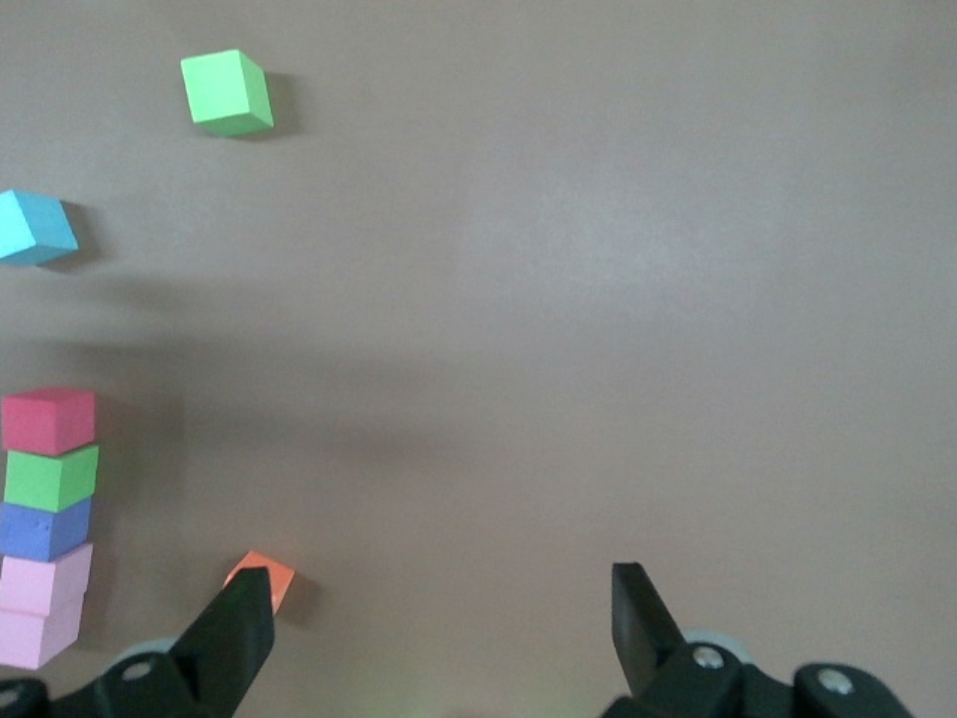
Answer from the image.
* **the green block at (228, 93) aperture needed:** 0.078 m
